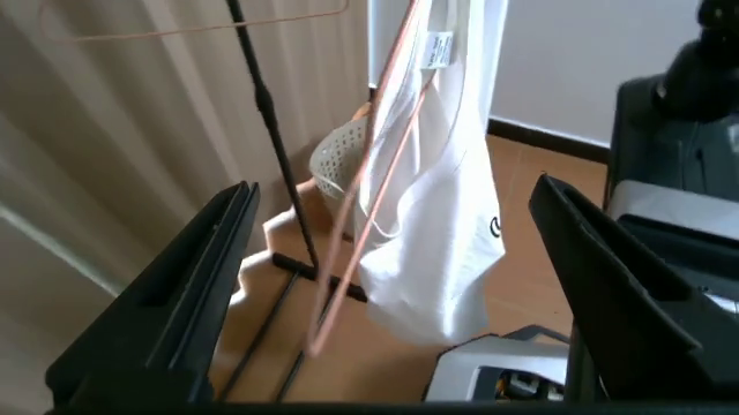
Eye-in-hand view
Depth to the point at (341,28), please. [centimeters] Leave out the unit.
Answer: 147
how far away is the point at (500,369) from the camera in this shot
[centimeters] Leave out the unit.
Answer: 96
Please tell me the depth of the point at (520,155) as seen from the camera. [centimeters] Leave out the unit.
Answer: 175
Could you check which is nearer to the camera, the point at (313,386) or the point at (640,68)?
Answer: point at (313,386)
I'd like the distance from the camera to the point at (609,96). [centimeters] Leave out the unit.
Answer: 148
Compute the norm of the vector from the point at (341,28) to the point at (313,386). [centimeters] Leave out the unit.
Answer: 131
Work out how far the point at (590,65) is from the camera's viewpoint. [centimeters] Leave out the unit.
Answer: 143
